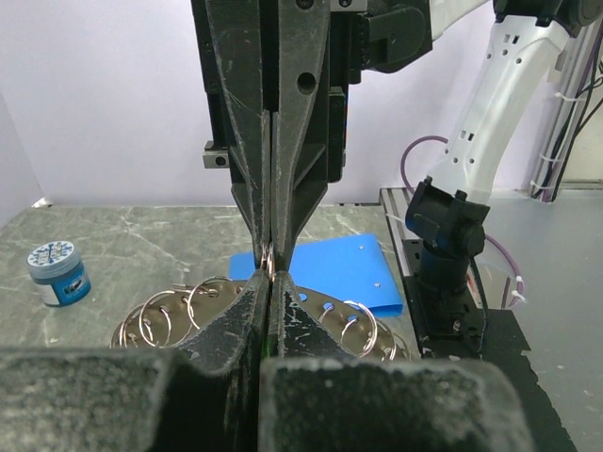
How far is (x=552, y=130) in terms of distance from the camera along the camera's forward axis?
716mm

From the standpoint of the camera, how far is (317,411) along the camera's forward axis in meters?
0.031

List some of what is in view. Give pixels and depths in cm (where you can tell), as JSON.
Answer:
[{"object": "flat silvery hoop", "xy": [176, 315]}, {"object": "small blue jar", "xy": [57, 271], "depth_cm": 52.7}]

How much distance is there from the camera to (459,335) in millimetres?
482

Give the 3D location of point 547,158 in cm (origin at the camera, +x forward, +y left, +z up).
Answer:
(73.5, -44.1, 12.1)

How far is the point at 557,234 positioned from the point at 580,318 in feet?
0.668

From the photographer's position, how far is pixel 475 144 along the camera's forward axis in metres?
0.448

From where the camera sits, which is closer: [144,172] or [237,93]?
[237,93]

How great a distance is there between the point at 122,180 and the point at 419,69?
60.6 centimetres

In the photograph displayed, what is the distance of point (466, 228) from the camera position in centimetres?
47.1

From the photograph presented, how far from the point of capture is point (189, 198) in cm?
83.9

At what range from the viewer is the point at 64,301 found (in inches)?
21.62

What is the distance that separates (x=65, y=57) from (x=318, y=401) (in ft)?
2.766

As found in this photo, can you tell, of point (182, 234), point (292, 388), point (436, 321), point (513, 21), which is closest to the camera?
point (292, 388)

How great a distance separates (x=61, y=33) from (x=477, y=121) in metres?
0.676

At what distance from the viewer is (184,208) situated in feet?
2.540

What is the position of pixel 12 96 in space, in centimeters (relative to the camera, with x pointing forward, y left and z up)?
(73.7, 53.8, 24.1)

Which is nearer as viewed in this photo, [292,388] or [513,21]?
[292,388]
